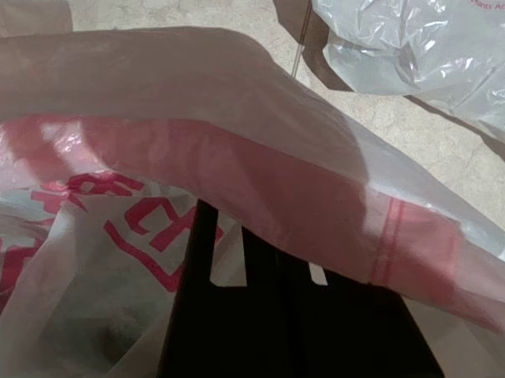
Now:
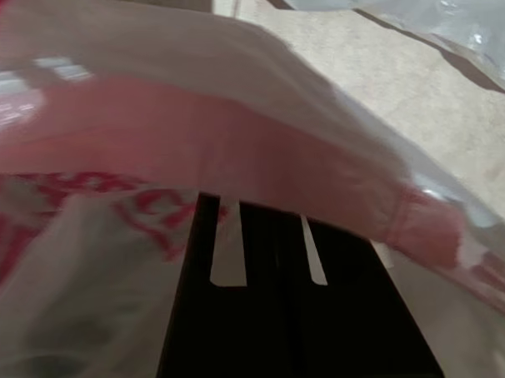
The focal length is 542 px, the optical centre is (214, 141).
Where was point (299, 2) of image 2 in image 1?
[359, 86]
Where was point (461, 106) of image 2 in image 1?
[501, 190]
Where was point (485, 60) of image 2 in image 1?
out of view
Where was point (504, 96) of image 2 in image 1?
out of view
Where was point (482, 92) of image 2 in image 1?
out of view
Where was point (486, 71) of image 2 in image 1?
out of view
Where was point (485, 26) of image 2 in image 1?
out of view
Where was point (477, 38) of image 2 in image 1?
out of view
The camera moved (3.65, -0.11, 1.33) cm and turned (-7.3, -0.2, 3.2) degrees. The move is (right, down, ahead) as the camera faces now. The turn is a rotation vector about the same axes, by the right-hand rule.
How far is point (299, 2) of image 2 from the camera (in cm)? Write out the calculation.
In image 1: (359, 86)
Lens distortion: small
With the camera's turn undone = (359, 86) rotated by (7.3, 0.2, -3.2) degrees = (359, 7)
Disparity in x = 359 - 299 = 60 px
Pixels from centre = 359 - 214 = 145 px
Depth = (focal length * move right - pixels from centre * move ahead) / disparity = (542 * 3.65 - 145 * 1.33) / 60 = (1978.3 - 192.85) / 60 = 1785.45 / 60 = 29.8 cm
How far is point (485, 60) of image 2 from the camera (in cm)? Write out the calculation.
In image 1: out of view, so can't triangulate
Depth by eye ≈ 31.0 cm
